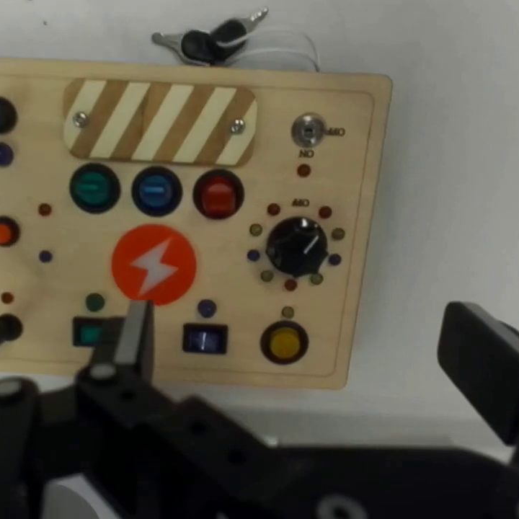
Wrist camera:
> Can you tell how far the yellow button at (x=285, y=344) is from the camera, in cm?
24.6
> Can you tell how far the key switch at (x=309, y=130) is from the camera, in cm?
22.3
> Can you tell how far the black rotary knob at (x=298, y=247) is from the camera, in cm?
22.2
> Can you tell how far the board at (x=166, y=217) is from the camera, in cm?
23.8
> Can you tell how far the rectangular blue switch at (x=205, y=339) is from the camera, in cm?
24.9
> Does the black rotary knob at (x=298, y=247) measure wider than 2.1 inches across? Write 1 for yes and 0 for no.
0
